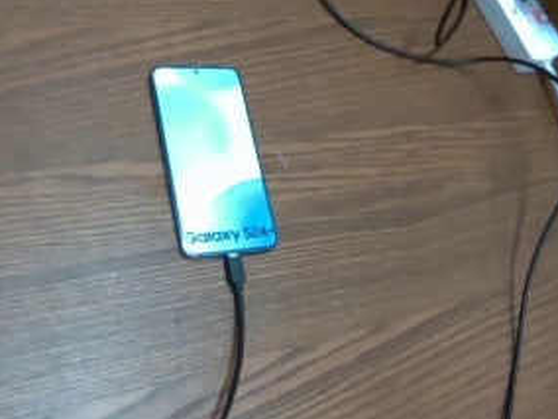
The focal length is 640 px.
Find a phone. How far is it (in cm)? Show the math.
Location: (223, 211)
Endpoints: (165, 167), (256, 150)
Size in the image = sqrt((256 - 165)^2 + (167 - 150)^2) = 93 px
Physical size: about 7.5 cm
Depth = focal length * physical size / size in the image = 640 * 7.5 / 93 = 51.6 cm
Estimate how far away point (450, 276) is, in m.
0.53
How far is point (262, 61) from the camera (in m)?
0.55
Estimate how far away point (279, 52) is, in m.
0.56
